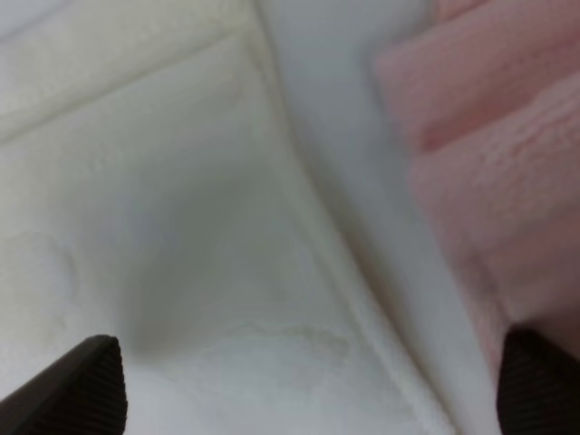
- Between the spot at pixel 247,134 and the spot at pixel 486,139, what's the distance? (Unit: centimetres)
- Approximately 4.7 centimetres.
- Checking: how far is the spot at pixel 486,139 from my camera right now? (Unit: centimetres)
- I'd say 10.8 centimetres.
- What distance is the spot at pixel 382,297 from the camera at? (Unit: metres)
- About 0.123 metres.
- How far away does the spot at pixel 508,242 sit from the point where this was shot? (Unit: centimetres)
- The spot at pixel 508,242 sits about 11.4 centimetres away.
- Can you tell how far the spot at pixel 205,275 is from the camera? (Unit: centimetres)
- Looks like 12.5 centimetres.
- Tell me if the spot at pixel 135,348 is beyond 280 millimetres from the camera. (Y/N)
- N
